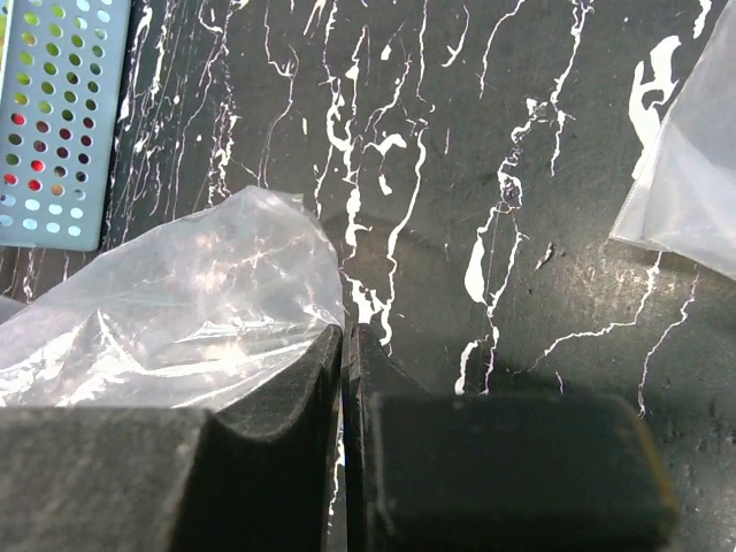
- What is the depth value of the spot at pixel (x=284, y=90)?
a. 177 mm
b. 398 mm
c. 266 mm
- c
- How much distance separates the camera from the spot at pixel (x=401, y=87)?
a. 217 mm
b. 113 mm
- a
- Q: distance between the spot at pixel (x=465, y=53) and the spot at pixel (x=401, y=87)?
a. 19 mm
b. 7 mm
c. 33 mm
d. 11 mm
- c
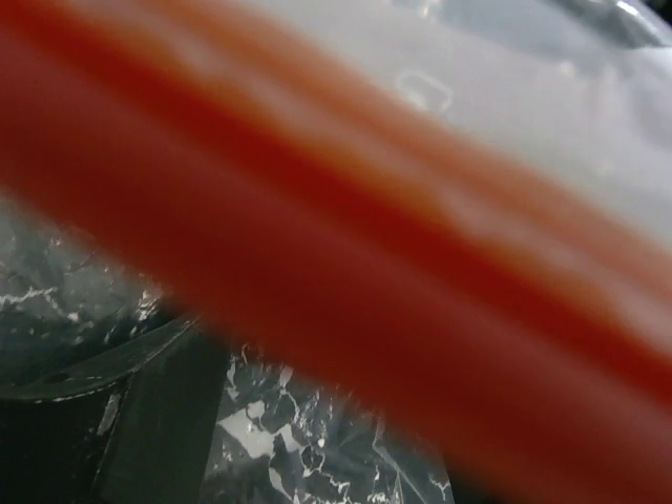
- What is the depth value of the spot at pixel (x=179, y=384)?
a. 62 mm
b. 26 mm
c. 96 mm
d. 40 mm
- c
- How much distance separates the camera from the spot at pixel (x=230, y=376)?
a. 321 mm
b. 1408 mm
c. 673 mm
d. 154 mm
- d
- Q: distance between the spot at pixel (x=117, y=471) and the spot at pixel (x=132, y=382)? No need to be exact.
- 15 mm.
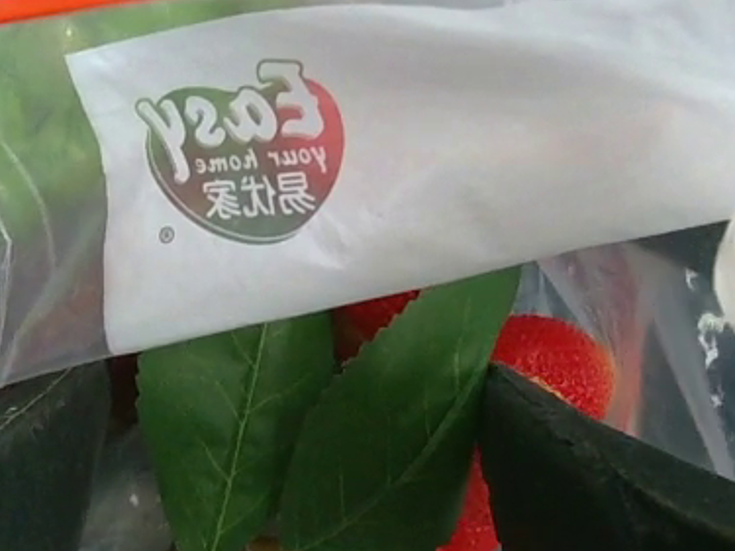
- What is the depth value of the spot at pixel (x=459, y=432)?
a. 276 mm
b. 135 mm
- b
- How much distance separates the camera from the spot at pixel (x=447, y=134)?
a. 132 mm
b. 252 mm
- a
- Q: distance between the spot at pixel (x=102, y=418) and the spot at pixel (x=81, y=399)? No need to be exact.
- 16 mm.
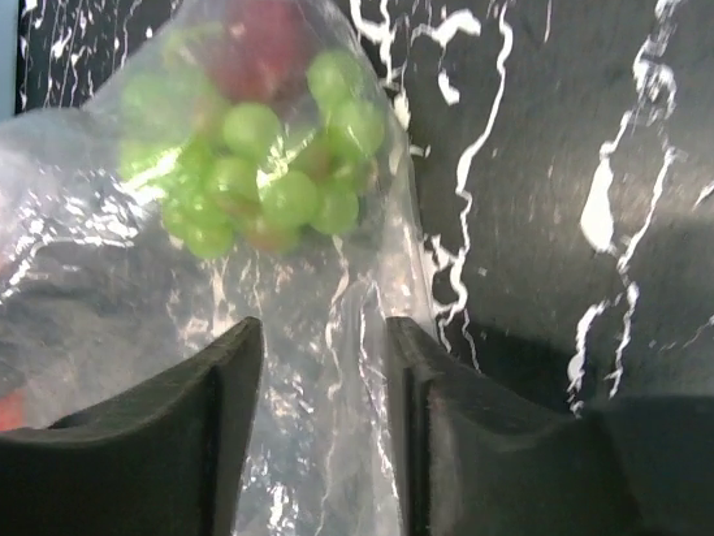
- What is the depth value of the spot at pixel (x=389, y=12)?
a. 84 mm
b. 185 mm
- b
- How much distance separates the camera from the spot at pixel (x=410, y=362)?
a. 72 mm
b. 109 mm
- b
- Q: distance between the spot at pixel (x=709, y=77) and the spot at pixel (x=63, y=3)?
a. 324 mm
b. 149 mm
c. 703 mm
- a
